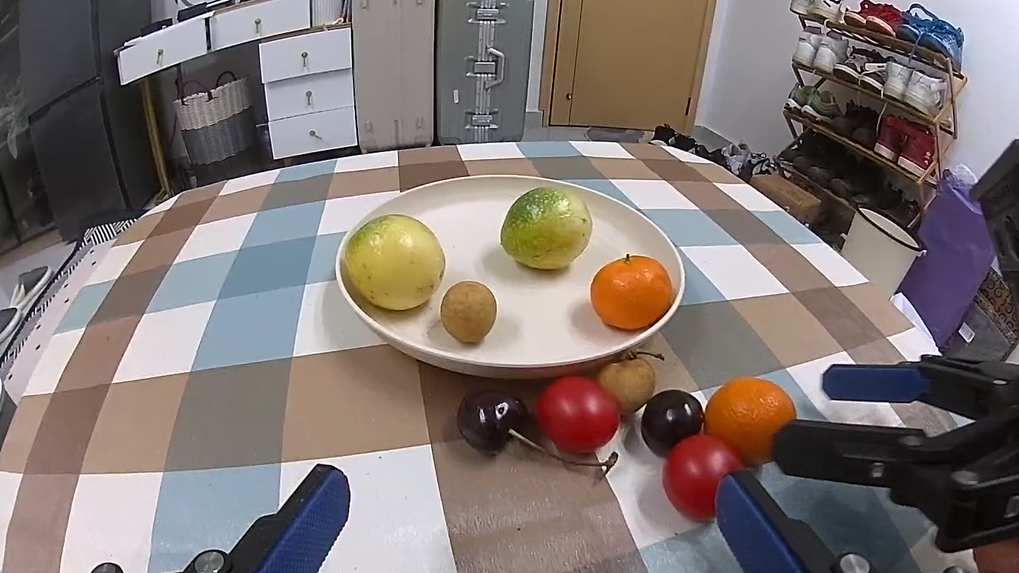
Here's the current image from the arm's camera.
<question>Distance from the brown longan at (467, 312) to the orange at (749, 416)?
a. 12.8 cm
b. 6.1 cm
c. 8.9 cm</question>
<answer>a. 12.8 cm</answer>
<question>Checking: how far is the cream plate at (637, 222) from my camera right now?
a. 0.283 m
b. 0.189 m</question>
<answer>a. 0.283 m</answer>
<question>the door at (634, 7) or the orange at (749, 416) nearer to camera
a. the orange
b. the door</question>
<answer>a. the orange</answer>
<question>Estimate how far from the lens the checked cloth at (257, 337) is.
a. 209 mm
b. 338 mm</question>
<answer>a. 209 mm</answer>
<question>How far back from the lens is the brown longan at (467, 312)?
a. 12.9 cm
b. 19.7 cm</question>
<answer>b. 19.7 cm</answer>
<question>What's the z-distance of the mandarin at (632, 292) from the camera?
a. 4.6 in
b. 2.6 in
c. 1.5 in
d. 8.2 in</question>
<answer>d. 8.2 in</answer>
